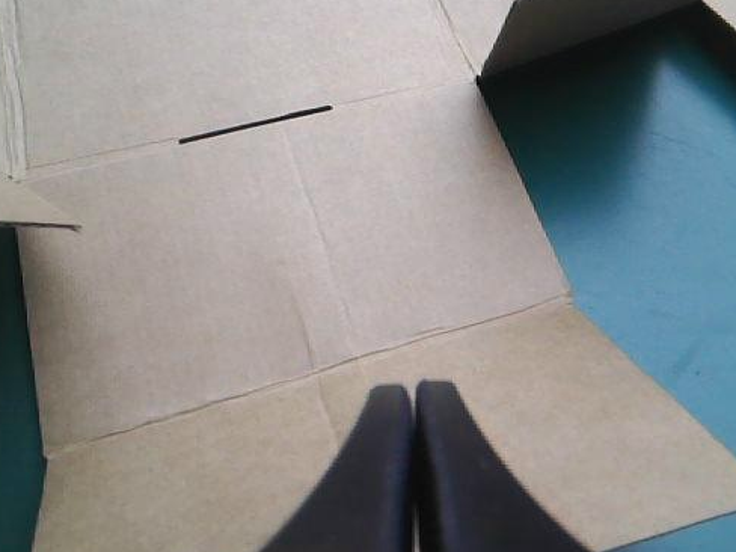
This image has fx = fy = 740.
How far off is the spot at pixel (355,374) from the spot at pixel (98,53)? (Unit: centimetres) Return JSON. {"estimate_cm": 16.8}
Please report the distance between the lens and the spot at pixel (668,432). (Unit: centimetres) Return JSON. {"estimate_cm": 24.0}
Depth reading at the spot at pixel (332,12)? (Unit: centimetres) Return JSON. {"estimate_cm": 31.3}
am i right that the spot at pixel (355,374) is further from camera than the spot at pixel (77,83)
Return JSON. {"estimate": false}
